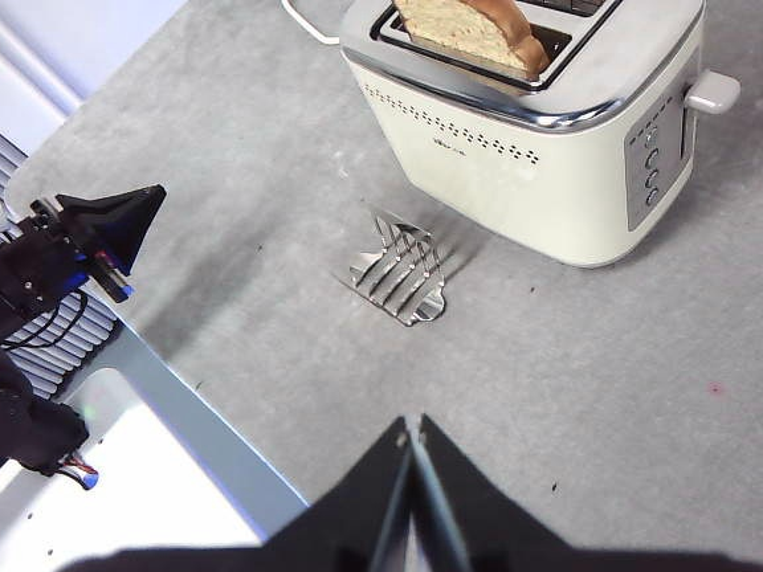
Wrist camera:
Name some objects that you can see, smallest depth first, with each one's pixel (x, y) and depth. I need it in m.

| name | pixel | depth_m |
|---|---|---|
| bread slice | [497, 32] | 0.352 |
| cream toaster | [575, 162] | 0.371 |
| metal toast rack | [406, 280] | 0.551 |

